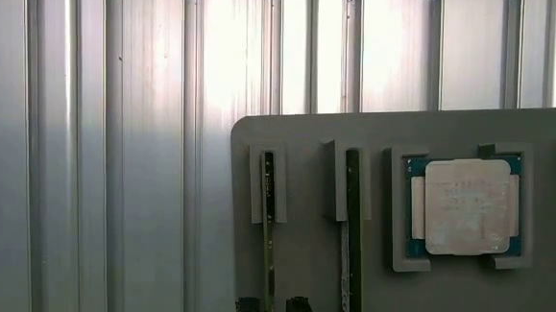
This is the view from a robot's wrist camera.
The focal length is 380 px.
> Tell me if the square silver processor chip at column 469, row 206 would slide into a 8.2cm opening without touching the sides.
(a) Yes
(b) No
(a)
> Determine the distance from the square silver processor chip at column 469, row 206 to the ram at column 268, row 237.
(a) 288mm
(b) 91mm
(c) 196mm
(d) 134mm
(b)
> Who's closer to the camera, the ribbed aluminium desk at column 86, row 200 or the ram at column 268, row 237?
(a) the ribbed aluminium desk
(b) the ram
(b)
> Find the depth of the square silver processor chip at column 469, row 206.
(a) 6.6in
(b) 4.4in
(a)
